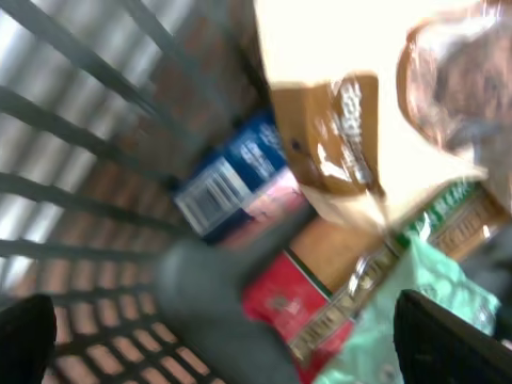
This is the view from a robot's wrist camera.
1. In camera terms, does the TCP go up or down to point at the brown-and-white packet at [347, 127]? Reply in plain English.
The answer is up.
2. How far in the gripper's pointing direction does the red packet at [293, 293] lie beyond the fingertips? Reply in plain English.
11.2 centimetres ahead.
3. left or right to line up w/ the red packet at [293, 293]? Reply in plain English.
It's right for the red packet at [293, 293].
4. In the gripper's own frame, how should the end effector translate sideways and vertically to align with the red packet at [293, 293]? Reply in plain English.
The gripper should go 5.9 centimetres right and 9.5 centimetres down.
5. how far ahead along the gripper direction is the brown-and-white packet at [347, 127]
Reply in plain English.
11.0 centimetres in the pointing direction.
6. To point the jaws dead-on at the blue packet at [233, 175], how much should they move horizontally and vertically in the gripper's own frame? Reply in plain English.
You'd move 1.7 centimetres right and 2.1 centimetres down.
